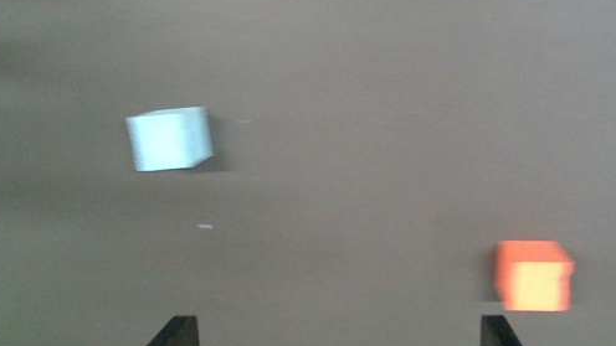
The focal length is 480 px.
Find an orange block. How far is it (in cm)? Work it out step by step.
Pixel: (534, 267)
Edge pixels: (534, 241), (534, 310)
Size in pixels = 310 - 241 = 69 px
Actual size ≈ 8.3 cm
Distance from the camera = focal length × actual size / size in pixels = 480 × 8.3 / 69 = 57.7 cm
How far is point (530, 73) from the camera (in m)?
0.551
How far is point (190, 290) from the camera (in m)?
0.640
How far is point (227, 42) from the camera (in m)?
0.559
